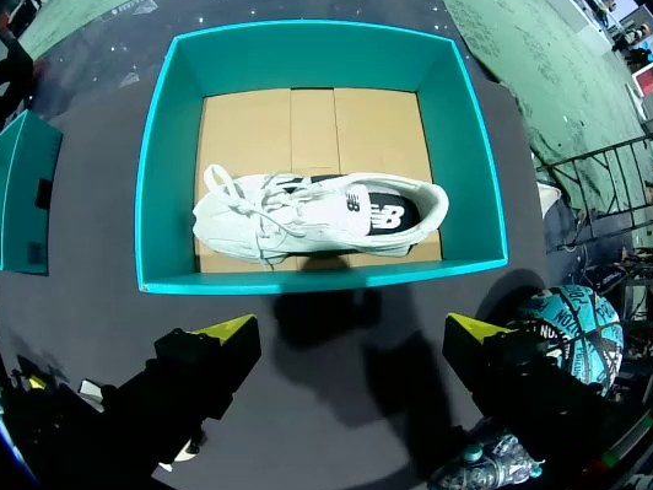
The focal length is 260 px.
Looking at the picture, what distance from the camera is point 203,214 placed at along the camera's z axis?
0.27 meters

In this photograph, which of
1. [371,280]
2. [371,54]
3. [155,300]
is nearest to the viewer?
[371,280]

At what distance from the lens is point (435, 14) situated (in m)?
1.32

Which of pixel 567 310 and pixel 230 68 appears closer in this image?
pixel 567 310

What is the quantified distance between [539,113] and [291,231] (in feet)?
7.03

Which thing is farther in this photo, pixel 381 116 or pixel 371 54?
pixel 381 116

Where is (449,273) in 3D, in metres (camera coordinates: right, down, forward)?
(0.111, 0.027, 0.217)

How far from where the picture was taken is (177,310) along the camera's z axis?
12.82 inches

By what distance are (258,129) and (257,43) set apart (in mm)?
128

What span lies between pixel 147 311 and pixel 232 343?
337 mm

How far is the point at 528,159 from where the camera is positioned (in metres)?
0.40

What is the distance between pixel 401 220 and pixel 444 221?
3.75 inches

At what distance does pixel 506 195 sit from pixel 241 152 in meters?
0.45

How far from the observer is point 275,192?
0.25m

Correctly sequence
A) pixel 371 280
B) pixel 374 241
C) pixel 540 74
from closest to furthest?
pixel 371 280
pixel 374 241
pixel 540 74

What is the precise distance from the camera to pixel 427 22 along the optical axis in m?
1.30

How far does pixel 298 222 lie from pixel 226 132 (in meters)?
0.21

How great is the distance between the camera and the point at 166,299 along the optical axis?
32.5 centimetres

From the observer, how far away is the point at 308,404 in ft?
1.10

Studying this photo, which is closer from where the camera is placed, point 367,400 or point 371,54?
point 371,54

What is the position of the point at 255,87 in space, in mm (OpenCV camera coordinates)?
(-115, -237, 338)

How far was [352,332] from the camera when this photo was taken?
347 millimetres

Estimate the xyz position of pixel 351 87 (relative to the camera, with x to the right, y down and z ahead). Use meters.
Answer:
(0.035, -0.249, 0.359)
